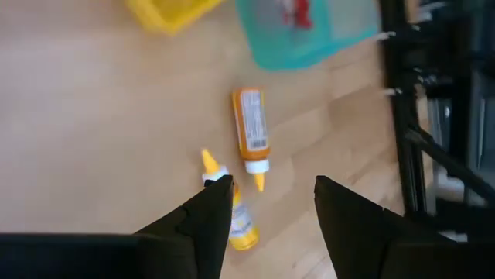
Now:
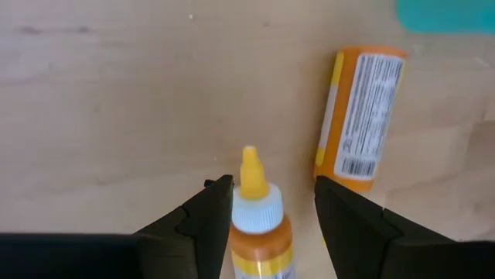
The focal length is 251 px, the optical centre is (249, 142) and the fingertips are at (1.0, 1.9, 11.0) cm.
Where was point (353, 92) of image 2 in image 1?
[243, 110]
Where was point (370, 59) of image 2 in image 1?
[245, 93]
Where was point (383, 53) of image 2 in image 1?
[250, 89]
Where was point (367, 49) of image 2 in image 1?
[243, 90]
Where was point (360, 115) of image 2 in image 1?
[250, 120]
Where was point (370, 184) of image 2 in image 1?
[268, 150]
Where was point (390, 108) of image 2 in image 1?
[262, 113]
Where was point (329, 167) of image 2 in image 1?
[245, 148]
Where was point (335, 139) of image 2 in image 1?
[243, 134]
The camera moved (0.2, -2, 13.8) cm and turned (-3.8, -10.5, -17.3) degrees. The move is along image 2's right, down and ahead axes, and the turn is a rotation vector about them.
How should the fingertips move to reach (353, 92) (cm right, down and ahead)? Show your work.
Match in image 1: (243, 110)
Lens distortion: small
With the camera's turn undone = (243, 110) rotated by (3.8, 10.5, 17.3) degrees = (302, 99)
Shift in x = 302 − 353 = -51 px
Pixels from centre = 302 − 249 = 53 px
Depth = (focal length × move right − pixels from centre × move ahead) / shift = (251 × 0.2 − 53 × 13.8) / (-51) = (50.2 − 731.4) / (-51) = -681.2 / (-51) = 13.4 cm
Right of the camera = (x − centre x) × depth / focal length = (353 − 249) × 13.4 / 251 = 5.6 cm
Down from the camera = (y − centre y) × depth / focal length = (92 − 142) × 13.4 / 251 = -2.7 cm
Offset = (right, down, depth) − fingertips = (5.6, -2.7, 13.4) − (1.0, 1.9, 11.0) = (4.6, -4.6, 2.4) cm
Between the fingers? no
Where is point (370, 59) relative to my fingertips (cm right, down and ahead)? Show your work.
Match in image 1: (245, 93)
Lens distortion: small
With the camera's turn undone = (245, 93) rotated by (3.8, 10.5, 17.3) degrees = (309, 83)
Shift in x = 309 − 370 = -61 px
Pixels from centre = 309 − 249 = 60 px
Depth = (focal length × move right − pixels from centre × move ahead) / shift = (251 × 0.2 − 60 × 13.8) / (-61) = (50.2 − 828) / (-61) = -777.8 / (-61) = 12.8 cm
Right of the camera = (x − centre x) × depth / focal length = (370 − 249) × 12.8 / 251 = 6.2 cm
Down from the camera = (y − centre y) × depth / focal length = (59 − 142) × 12.8 / 251 = -4.2 cm
Offset = (right, down, depth) − fingertips = (6.2, -4.2, 12.8) − (1.0, 1.9, 11.0) = (5.2, -6.1, 1.8) cm
Between the fingers? no
